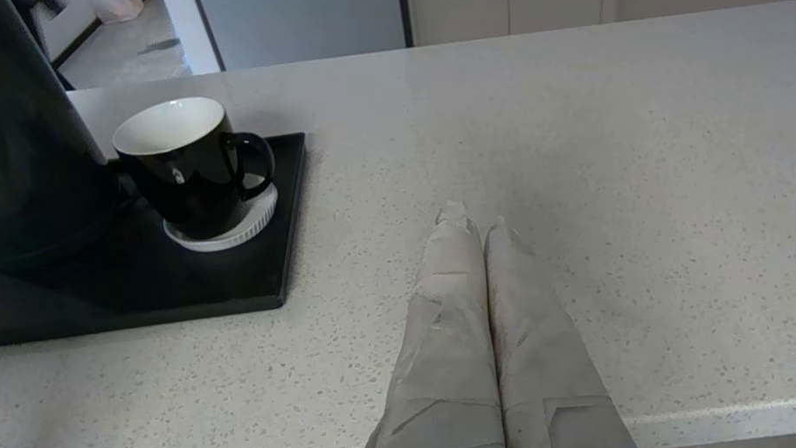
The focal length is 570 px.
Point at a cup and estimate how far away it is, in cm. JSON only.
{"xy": [199, 157], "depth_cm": 41.5}
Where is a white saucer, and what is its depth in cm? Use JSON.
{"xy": [261, 204], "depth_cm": 46.2}
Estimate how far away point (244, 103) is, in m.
0.61
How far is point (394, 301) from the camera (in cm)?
38.1
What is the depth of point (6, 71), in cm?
40.7
